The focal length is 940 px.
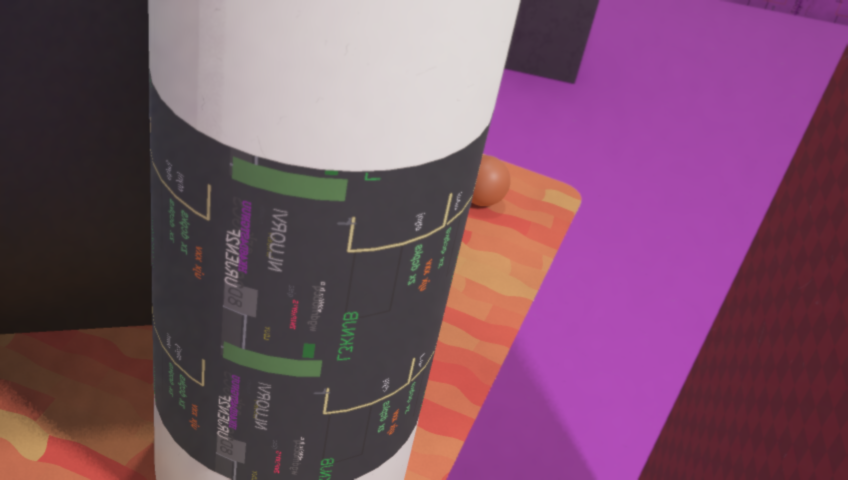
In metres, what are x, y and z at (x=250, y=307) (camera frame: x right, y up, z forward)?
(-0.043, -0.017, 0.236)

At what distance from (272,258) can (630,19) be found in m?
2.61

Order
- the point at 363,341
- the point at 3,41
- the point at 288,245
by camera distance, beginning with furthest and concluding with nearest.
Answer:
the point at 3,41 → the point at 363,341 → the point at 288,245

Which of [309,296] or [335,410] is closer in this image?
[309,296]

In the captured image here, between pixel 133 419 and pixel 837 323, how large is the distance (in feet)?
1.89

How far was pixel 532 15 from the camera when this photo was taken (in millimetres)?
2207

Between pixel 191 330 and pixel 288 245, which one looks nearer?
pixel 288 245

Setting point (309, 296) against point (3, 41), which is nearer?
point (309, 296)

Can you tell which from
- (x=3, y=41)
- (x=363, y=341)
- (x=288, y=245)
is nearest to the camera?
(x=288, y=245)

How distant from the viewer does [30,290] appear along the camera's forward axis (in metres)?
0.35

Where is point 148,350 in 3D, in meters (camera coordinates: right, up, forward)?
(-0.107, -0.043, 0.367)

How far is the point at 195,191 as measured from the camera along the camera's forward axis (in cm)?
22.3

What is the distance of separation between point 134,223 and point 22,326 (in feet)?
0.21

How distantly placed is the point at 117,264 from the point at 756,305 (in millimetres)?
715

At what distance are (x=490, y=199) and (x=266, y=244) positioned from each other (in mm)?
257

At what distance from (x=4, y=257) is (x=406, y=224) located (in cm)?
18.5

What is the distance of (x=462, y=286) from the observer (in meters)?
0.43

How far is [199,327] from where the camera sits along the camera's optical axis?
0.25 meters

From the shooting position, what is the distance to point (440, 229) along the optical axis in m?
0.24

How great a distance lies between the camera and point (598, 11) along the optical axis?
2.69 meters

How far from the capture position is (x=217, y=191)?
0.718ft

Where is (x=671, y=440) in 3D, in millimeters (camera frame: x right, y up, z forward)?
(288, -234, 1098)

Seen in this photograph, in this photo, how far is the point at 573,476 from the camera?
1.34 m
